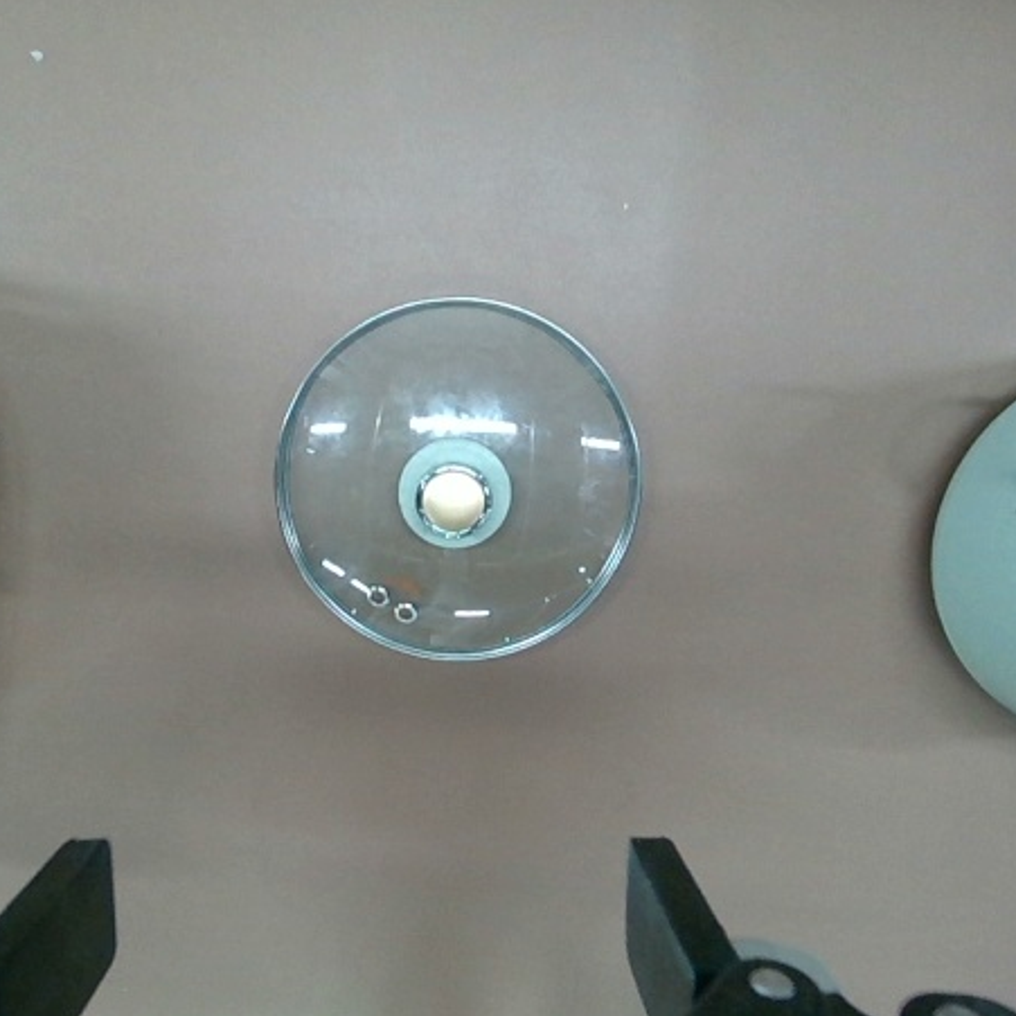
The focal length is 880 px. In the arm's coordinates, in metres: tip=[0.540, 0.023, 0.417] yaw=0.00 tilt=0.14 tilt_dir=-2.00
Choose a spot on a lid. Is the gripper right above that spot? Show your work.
Lid: pixel (458, 474)
Going straight down, the gripper lands at: (447, 501)
Offset right in the picture ≈ 0.007 m
Offset up in the picture ≈ 0.015 m
Picture right, in the arm's axes = (cos(yaw), sin(yaw)) = (cos(0.00), sin(0.00)) = (1.000, 0.000)
Picture up, in the arm's axes = (-sin(yaw), cos(yaw)) = (0.000, 1.000)
Move = offset right × picture right + offset up × picture up = 0.007 × (1.000, 0.000) + 0.015 × (0.000, 1.000) = (0.007, 0.015) m
New position = tip + move = (0.540, 0.023) + (0.007, 0.015) = (0.547, 0.038) m
Length of the move = √(0.007² + 0.015²) = 0.017 m
Lined up (within 0.02 m)? 0.017 < 0.02, so yes
